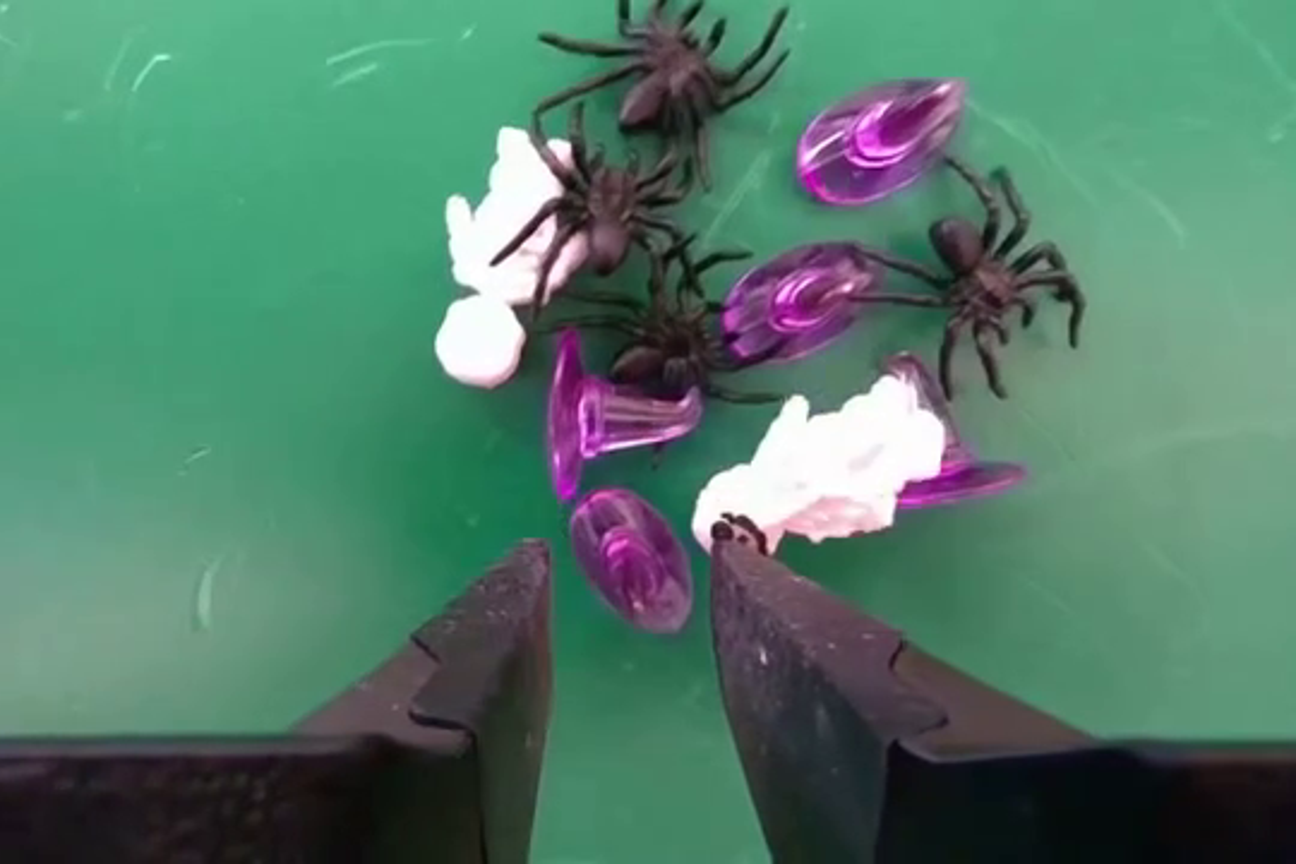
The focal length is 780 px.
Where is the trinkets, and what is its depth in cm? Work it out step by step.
Position in the image: (802, 301)
Opposite edges: (723, 340), (875, 264)
Size in pixels = sqrt((875 - 723)^2 + (340 - 264)^2) = 170 px
Real size: about 2.5 cm
Distance = focal length * real size / size in pixels = 780 * 2.5 / 170 = 11.5 cm
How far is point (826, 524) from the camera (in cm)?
10.8
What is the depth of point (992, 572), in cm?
11.9
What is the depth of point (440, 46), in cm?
11.5
